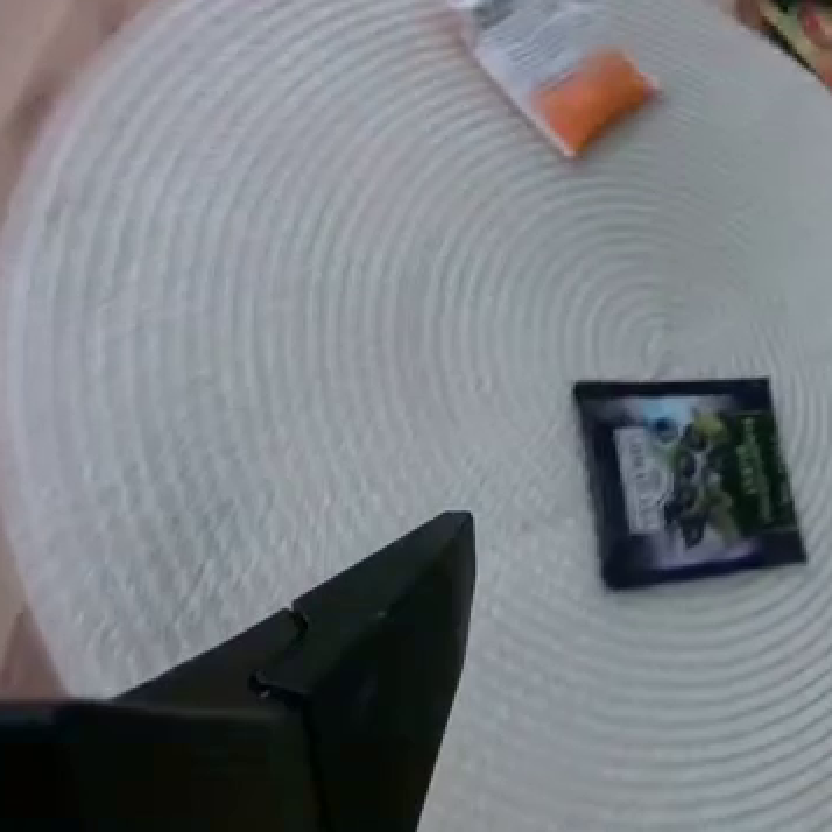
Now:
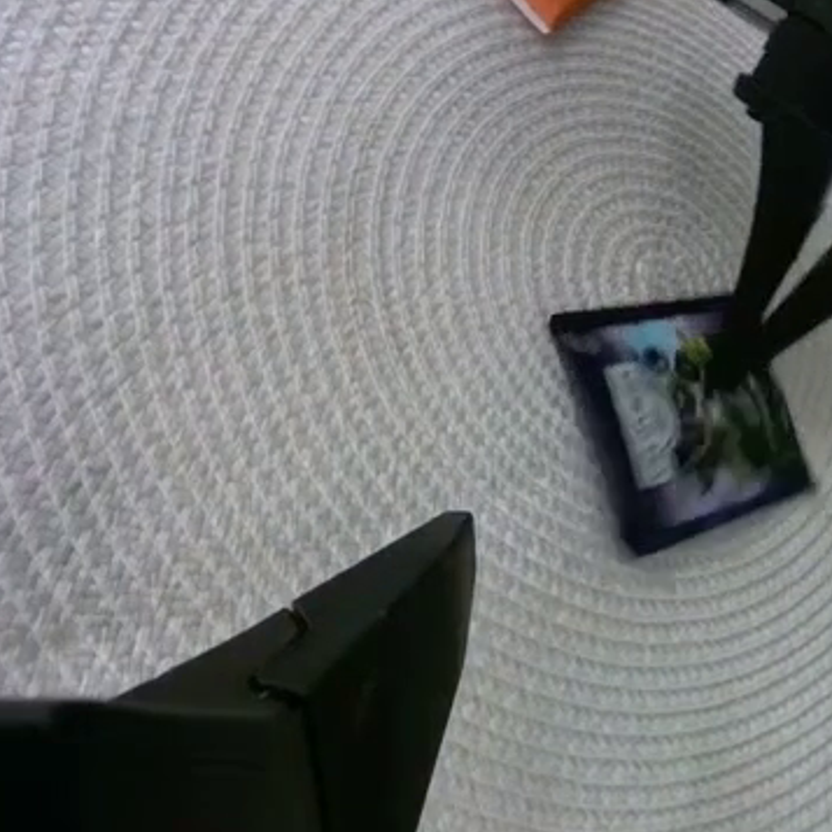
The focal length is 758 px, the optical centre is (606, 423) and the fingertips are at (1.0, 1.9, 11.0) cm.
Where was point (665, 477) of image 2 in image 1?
[653, 527]
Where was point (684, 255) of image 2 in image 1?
[690, 335]
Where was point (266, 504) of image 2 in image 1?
[345, 537]
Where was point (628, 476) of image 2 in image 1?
[621, 522]
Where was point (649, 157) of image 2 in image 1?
[661, 253]
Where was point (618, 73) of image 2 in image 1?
[632, 184]
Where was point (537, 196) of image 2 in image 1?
[564, 288]
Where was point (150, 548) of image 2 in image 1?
[259, 568]
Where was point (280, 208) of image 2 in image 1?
[361, 303]
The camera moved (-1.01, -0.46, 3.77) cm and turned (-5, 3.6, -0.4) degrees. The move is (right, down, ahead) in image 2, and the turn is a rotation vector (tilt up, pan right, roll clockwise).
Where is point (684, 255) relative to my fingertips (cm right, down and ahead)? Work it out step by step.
In image 1: (690, 335)
Lens distortion: small
With the camera's turn undone = (690, 335) rotated by (5, -3.6, 0.4) degrees = (644, 268)
Shift in x = 644 - 684 = -40 px
Pixels from centre = 644 - 606 = 38 px
Depth = (focal length * move right - pixels from centre * move ahead) / shift = (758 * (-1.01) - 38 * 3.77) / (-40) = (-765.58 - 143.26) / (-40) = -908.84 / (-40) = 22.7 cm
Right of the camera = (x - centre x) * depth / focal length = (684 - 606) * 22.7 / 758 = 2.3 cm
Down from the camera = (y - centre y) * depth / focal length = (255 - 423) * 22.7 / 758 = -5.0 cm
Offset = (right, down, depth) - fingertips = (2.3, -5.0, 22.7) - (1.0, 1.9, 11.0) = (1.3, -6.9, 11.7) cm
Is that point where the fingertips would close? no
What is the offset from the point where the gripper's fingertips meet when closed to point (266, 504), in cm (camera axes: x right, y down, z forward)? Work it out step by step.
In image 1: (345, 537)
Lens distortion: small
With the camera's turn undone = (345, 537) rotated by (5, -3.6, 0.4) degrees = (293, 470)
Shift in y = 470 - 504 = -34 px
Pixels from centre = 470 - 423 = 47 px
Depth = (focal length * move down - pixels from centre * move ahead) / shift = (758 * (-0.46) - 47 * 3.77) / (-34) = (-348.68 - 177.19) / (-34) = -525.87 / (-34) = 15.5 cm
Right of the camera = (x - centre x) * depth / focal length = (266 - 606) * 15.5 / 758 = -7.0 cm
Down from the camera = (y - centre y) * depth / focal length = (504 - 423) * 15.5 / 758 = 1.7 cm
Offset = (right, down, depth) - fingertips = (-7.0, 1.7, 15.5) - (1.0, 1.9, 11.0) = (-8.0, -0.2, 4.5) cm
Is that point where the fingertips would close? no
